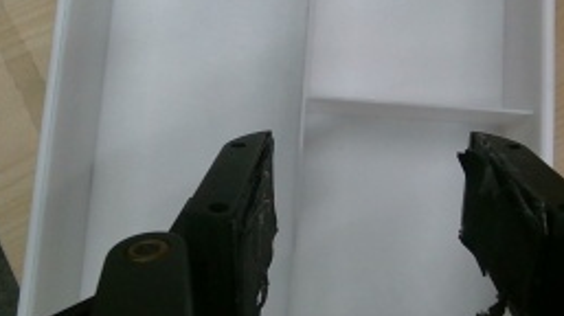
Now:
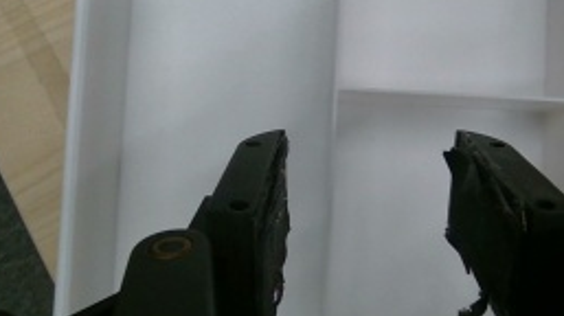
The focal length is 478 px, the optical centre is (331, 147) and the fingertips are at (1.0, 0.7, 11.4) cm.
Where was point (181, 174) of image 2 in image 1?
[153, 186]
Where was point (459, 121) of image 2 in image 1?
[426, 132]
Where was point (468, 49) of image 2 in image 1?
[431, 64]
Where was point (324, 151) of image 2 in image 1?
[293, 158]
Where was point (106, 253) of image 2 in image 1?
[74, 263]
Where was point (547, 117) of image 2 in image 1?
[504, 129]
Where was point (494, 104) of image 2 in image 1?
[456, 115]
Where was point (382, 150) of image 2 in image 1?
[350, 159]
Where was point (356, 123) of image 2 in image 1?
[324, 133]
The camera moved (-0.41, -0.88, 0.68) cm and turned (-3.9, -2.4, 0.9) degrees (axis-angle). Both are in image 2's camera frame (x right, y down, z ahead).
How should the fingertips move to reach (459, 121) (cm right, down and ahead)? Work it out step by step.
Same point in image 1: (426, 132)
Lens distortion: small
Corrected for the turn = (426, 132) rotated by (3.9, 2.4, -0.9) degrees = (447, 97)
Parallax in y = 97 - 121 = -24 px
Pixels from centre = 97 - 147 = -50 px
Depth = (focal length * move down - pixels from centre * move ahead) / parallax = (478 * (-0.88) - (-50) * 0.68) / (-24) = (-420.64 - (-34)) / (-24) = -386.64 / (-24) = 16.1 cm
Right of the camera = (x - centre x) * depth / focal length = (459 - 331) * 16.1 / 478 = 4.3 cm
Down from the camera = (y - centre y) * depth / focal length = (121 - 147) * 16.1 / 478 = -0.9 cm
Offset = (right, down, depth) - fingertips = (4.3, -0.9, 16.1) - (1.0, 0.7, 11.4) = (3.3, -1.6, 4.7) cm
If I closed now, would that point be between the fingertips? no
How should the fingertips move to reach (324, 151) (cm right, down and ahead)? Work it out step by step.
Same point in image 1: (293, 158)
Lens distortion: small
Corrected for the turn = (293, 158) rotated by (3.9, 2.4, -0.9) degrees = (313, 126)
Parallax in y = 126 - 151 = -25 px
Pixels from centre = 126 - 147 = -21 px
Depth = (focal length * move down - pixels from centre * move ahead) / parallax = (478 * (-0.88) - (-21) * 0.68) / (-25) = (-420.64 - (-14.28)) / (-25) = -406.36 / (-25) = 16.3 cm
Right of the camera = (x - centre x) * depth / focal length = (324 - 331) * 16.3 / 478 = -0.2 cm
Down from the camera = (y - centre y) * depth / focal length = (151 - 147) * 16.3 / 478 = 0.1 cm
Offset = (right, down, depth) - fingertips = (-0.2, 0.1, 16.3) - (1.0, 0.7, 11.4) = (-1.2, -0.6, 4.9) cm
If I closed now, would that point be between the fingertips? no
